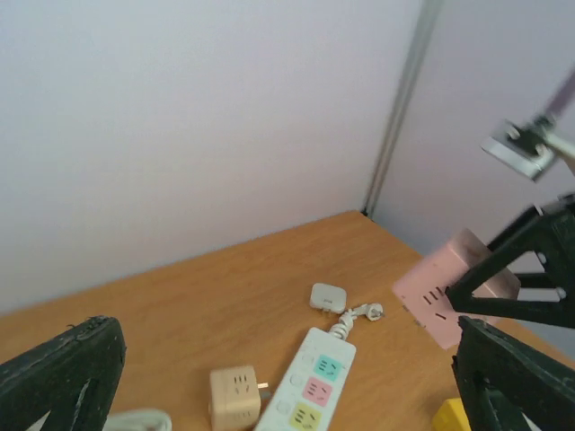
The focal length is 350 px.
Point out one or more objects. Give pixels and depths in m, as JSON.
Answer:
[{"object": "tan cube plug", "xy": [235, 395], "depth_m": 0.426}, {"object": "strip", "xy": [310, 377], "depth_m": 0.489}, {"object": "pink cube", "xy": [426, 284], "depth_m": 0.253}]

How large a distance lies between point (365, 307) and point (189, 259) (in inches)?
13.93

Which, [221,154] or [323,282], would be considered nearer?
[221,154]

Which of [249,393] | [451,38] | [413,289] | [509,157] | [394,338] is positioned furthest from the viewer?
[451,38]

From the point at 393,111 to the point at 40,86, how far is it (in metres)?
0.715

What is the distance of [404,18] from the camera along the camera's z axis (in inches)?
28.77

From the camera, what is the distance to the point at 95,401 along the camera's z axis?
3.25 inches

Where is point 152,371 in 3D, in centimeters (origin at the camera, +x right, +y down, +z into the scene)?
(-18.8, 22.6, 49.7)

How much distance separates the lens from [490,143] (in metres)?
0.239

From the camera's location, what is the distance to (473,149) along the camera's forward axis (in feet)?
2.434

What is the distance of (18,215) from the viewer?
19.27 inches

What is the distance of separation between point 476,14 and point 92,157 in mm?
744

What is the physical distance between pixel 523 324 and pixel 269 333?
506 millimetres

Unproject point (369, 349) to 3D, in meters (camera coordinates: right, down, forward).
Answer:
(0.141, 0.226, 0.579)

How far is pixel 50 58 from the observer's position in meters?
0.419

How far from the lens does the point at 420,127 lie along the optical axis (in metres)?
0.830

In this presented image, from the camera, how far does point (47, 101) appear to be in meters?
0.439

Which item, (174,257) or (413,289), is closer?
(413,289)
